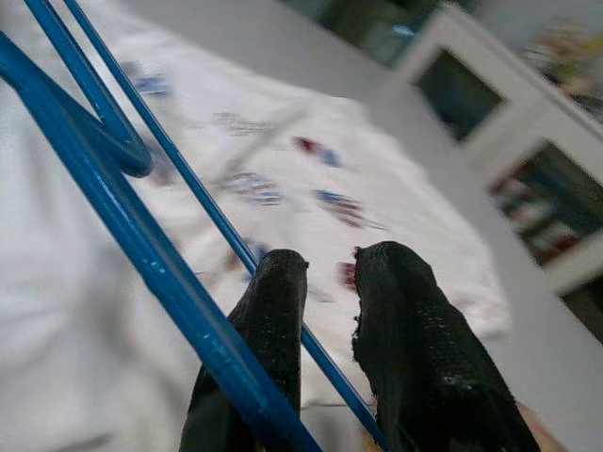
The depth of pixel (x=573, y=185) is 92 centimeters.
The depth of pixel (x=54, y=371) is 13 centimeters.
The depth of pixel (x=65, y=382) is 13 centimeters.
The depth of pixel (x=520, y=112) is 94 centimeters.
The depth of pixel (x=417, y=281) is 8 centimeters.
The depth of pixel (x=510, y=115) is 96 centimeters.
